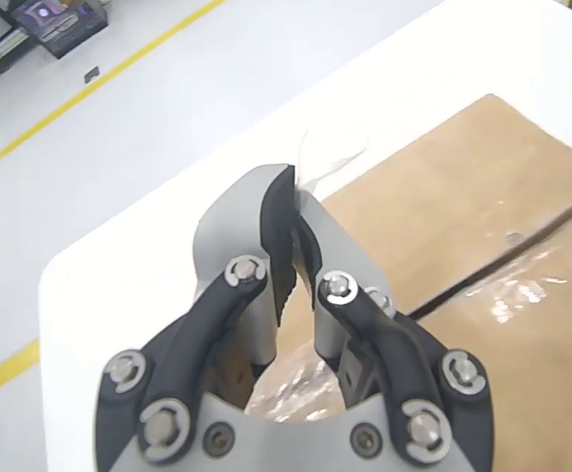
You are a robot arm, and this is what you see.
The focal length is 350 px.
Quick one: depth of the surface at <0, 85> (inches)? 96.9 in
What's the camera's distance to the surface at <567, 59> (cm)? 43.0 cm
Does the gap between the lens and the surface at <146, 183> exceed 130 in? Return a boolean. False
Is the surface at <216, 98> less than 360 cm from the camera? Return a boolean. True
